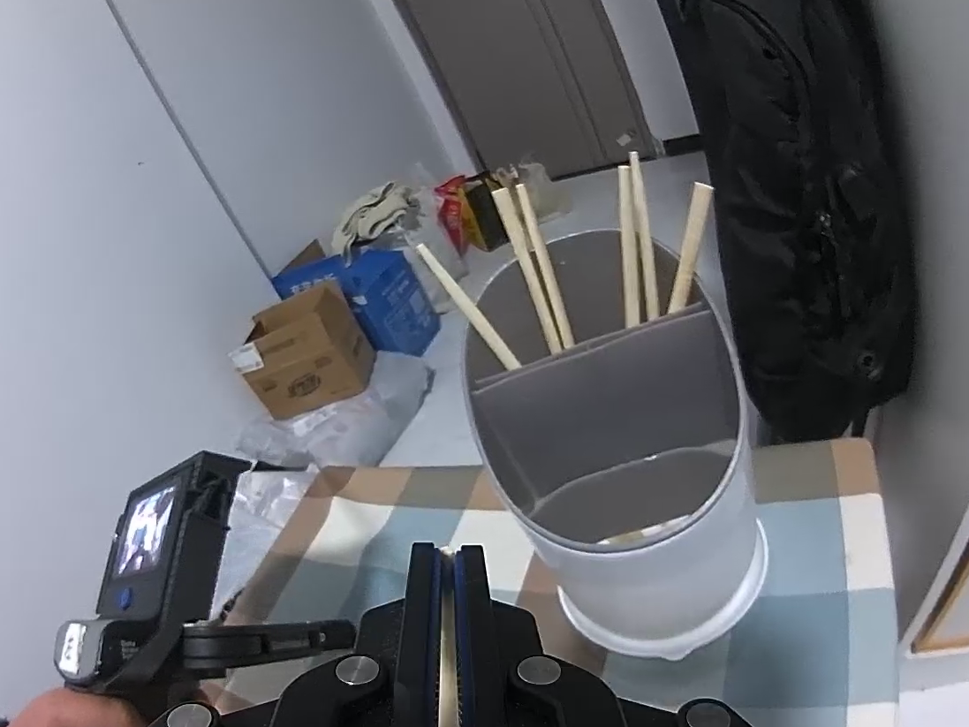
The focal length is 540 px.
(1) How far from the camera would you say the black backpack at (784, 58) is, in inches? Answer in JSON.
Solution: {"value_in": 9.6}
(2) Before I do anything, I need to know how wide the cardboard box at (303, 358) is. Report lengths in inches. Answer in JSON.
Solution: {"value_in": 11.4}
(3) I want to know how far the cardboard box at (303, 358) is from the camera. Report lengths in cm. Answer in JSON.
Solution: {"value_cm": 116.1}
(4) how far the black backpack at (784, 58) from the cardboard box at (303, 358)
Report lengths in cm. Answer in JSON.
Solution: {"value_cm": 107.0}
